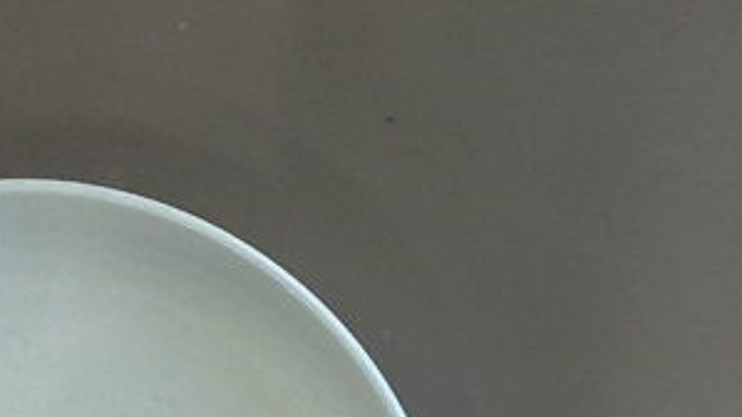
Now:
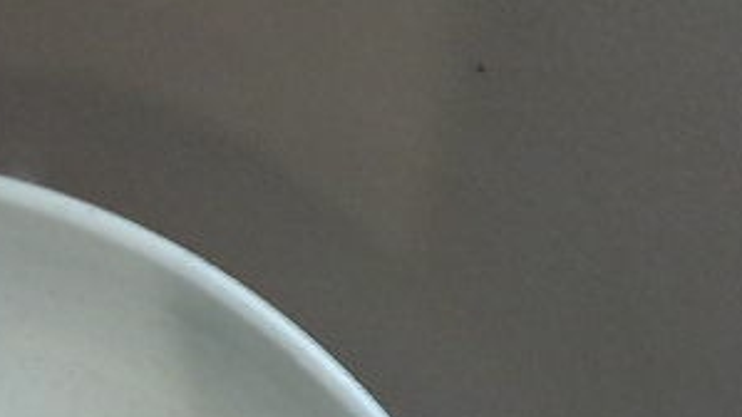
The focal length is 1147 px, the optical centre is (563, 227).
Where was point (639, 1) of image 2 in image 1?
[486, 76]
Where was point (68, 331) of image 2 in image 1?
[143, 282]
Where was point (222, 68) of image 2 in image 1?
[233, 120]
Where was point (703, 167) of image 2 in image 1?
[527, 175]
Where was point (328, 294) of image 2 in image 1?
[301, 257]
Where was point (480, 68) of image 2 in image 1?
[391, 118]
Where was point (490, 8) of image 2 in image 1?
[396, 82]
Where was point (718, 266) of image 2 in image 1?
[538, 235]
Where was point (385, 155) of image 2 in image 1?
[335, 171]
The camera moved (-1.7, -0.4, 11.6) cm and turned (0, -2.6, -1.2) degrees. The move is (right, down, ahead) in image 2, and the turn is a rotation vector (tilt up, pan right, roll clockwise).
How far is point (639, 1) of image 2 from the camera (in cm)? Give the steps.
Match in image 1: (486, 76)
Lens distortion: small
With the camera's turn undone = (486, 76) rotated by (0, 2.6, 1.2) degrees = (541, 75)
Parallax in x = 541 - 639 = -98 px
Pixels from centre = 541 - 563 = -22 px
Depth = (focal length * move right - pixels from centre * move ahead) / parallax = (1147 * (-1.7) - (-22) * 11.6) / (-98) = (-1949.9 - (-255.2)) / (-98) = -1694.7 / (-98) = 17.3 cm
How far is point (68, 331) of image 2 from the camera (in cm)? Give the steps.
Match in image 1: (143, 282)
Lens distortion: small
With the camera's turn undone = (143, 282) rotated by (0, 2.6, 1.2) degrees = (200, 273)
Parallax in x = 200 - 68 = 132 px
Pixels from centre = 200 - 563 = -363 px
Depth = (focal length * move right - pixels from centre * move ahead) / parallax = (1147 * (-1.7) - (-363) * 11.6) / 132 = (-1949.9 - (-4210.8)) / 132 = 2260.9 / 132 = 17.1 cm
